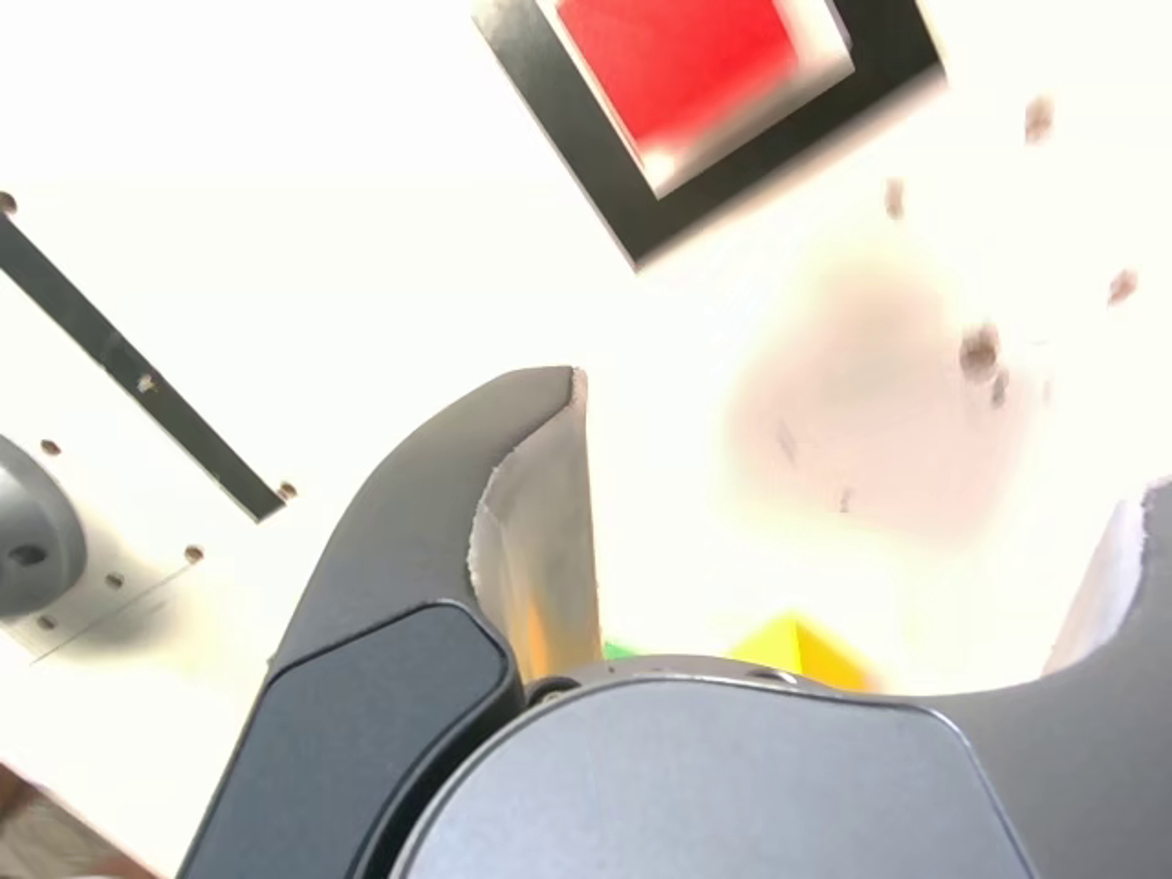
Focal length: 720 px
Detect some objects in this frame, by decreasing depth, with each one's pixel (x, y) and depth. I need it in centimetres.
1. gray round metal part: [43, 544], 30.0 cm
2. black strip: [174, 400], 27.1 cm
3. yellow block: [790, 643], 26.9 cm
4. red block: [672, 72], 19.3 cm
5. black square frame: [892, 44], 18.3 cm

